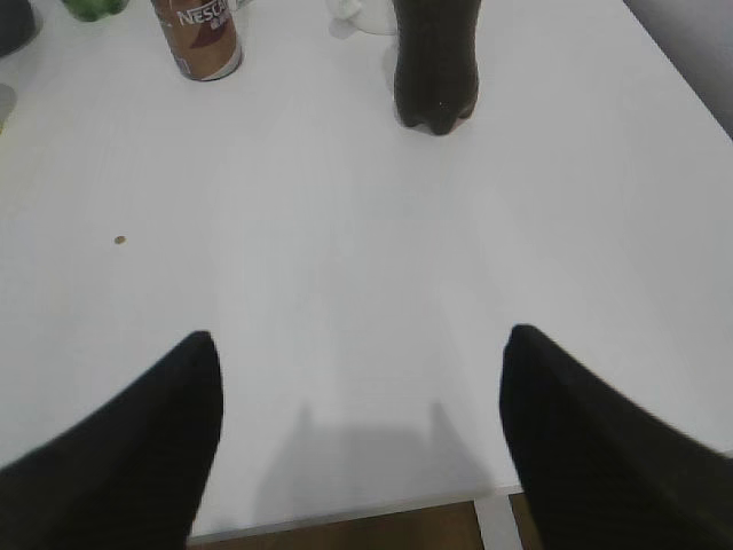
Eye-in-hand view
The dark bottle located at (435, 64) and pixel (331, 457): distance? 22.5 cm
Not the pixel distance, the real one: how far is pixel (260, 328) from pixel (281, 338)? 1.3 cm
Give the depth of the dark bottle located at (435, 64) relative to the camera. 33.2 cm
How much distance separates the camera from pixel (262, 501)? 24.4 cm
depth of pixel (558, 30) 44.4 cm
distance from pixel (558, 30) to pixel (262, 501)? 39.7 cm
